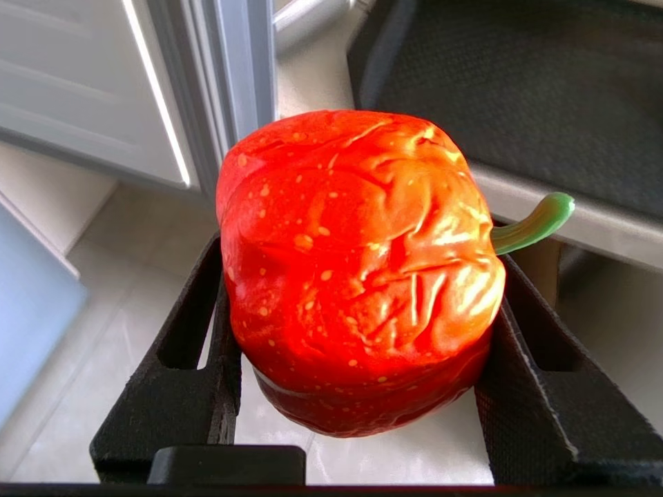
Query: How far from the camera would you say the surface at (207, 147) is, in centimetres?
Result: ~34.0 centimetres.
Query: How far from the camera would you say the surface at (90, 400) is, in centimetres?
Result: ~104.7 centimetres.
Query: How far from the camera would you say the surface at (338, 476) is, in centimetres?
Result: ~103.5 centimetres.
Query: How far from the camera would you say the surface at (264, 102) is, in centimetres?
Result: ~35.9 centimetres.
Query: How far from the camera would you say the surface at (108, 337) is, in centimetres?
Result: ~112.5 centimetres.
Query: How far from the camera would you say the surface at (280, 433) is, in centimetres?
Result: ~103.5 centimetres.
